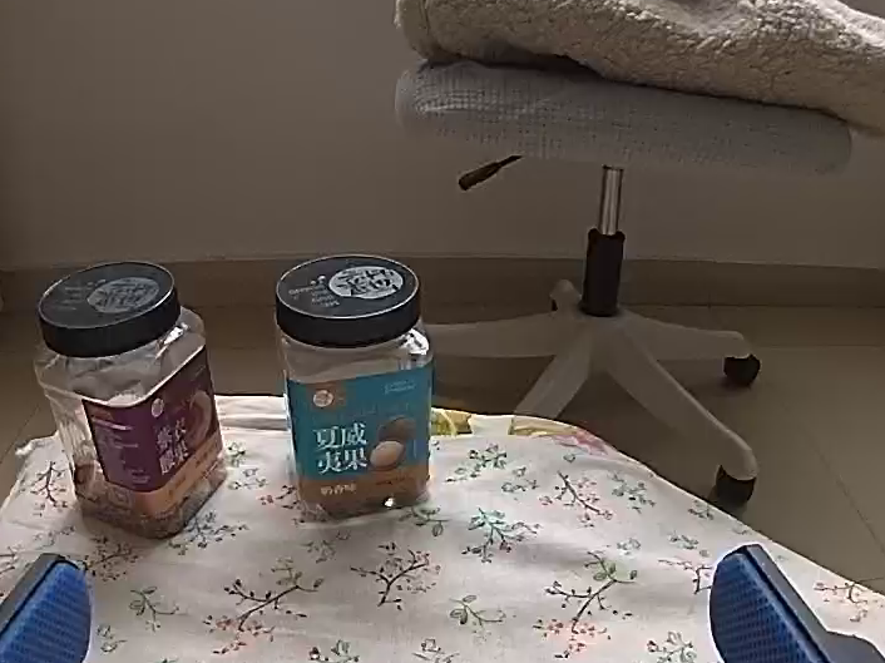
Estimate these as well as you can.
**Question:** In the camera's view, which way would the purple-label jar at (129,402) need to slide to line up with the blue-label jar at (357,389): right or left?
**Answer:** right

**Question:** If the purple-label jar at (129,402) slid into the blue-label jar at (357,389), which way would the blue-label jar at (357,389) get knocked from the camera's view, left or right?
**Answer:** right

